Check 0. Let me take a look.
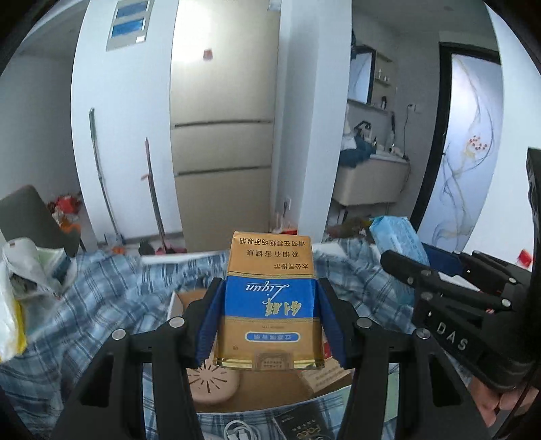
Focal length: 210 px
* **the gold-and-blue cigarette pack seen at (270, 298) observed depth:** 10.2 cm
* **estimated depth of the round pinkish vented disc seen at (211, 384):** 18.9 cm
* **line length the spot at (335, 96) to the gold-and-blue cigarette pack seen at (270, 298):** 131.1 cm
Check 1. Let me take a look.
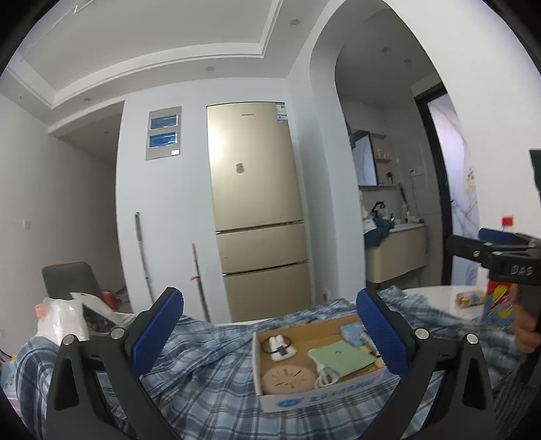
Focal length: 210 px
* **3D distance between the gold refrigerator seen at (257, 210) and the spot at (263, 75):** 151.9 cm
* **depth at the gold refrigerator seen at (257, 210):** 119.1 cm
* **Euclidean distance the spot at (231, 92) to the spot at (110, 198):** 277.0 cm
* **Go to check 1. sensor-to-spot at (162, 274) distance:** 153.2 cm
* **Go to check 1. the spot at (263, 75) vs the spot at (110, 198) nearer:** the spot at (263, 75)
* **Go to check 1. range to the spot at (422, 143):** 157.6 cm
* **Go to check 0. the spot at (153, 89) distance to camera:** 100.8 cm
